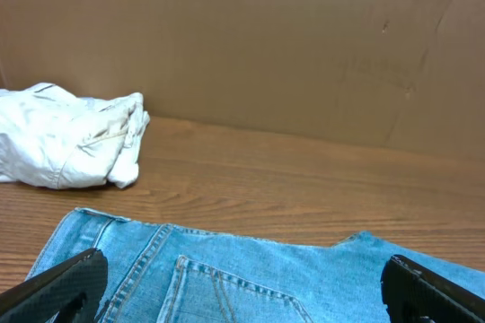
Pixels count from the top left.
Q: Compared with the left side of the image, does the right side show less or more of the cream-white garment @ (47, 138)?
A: less
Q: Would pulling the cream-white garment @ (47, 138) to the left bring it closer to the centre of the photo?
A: no
